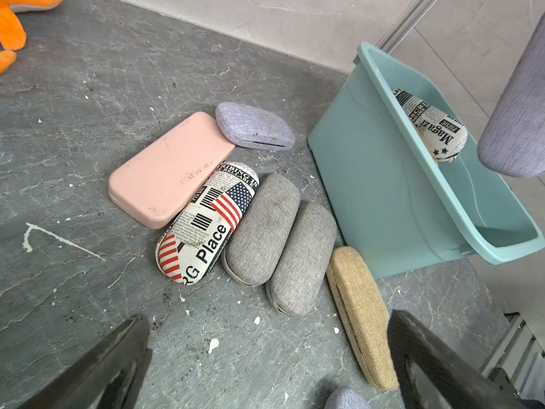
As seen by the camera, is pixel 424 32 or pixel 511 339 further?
pixel 424 32

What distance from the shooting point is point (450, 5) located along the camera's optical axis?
24.18 inches

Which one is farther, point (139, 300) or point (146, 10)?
point (146, 10)

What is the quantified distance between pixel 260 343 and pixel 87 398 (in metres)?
0.229

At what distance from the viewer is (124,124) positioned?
0.306m

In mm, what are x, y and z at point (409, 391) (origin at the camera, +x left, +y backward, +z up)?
(-46, -88, -59)

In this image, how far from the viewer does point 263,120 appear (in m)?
0.362

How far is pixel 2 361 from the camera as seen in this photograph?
0.588ft

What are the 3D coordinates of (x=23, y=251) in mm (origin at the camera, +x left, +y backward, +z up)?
(209, -209, -36)

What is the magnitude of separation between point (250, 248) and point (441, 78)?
70.3cm

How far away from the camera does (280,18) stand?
56.8 cm

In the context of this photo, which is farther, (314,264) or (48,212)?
(314,264)

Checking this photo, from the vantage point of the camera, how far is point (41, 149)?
24.8 cm

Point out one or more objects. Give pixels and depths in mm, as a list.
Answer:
- tan fabric case [359,312]: 313 mm
- pink case [166,175]: 270 mm
- flag-print case [209,225]: 263 mm

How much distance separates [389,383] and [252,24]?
0.664 meters

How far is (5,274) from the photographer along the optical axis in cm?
19.8

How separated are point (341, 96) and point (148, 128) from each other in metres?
0.288

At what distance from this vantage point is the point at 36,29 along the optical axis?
30.3 centimetres
